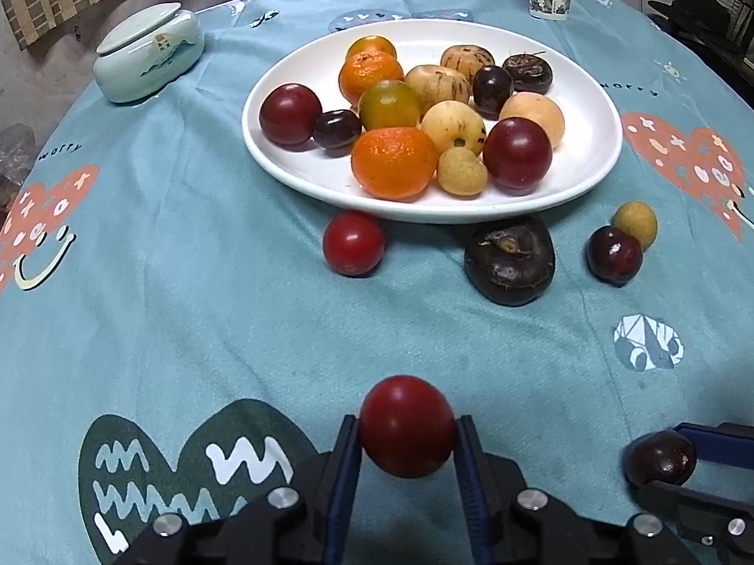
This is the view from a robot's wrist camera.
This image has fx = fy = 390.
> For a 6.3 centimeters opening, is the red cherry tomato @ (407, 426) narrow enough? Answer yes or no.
Yes
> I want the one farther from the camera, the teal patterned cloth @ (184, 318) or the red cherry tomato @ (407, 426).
The teal patterned cloth
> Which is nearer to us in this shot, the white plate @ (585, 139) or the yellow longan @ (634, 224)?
The yellow longan
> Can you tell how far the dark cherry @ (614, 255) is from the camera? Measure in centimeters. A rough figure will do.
18 centimeters
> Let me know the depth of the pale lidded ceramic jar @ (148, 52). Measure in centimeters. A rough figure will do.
25 centimeters
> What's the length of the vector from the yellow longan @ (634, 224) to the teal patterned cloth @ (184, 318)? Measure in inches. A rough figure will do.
10 inches
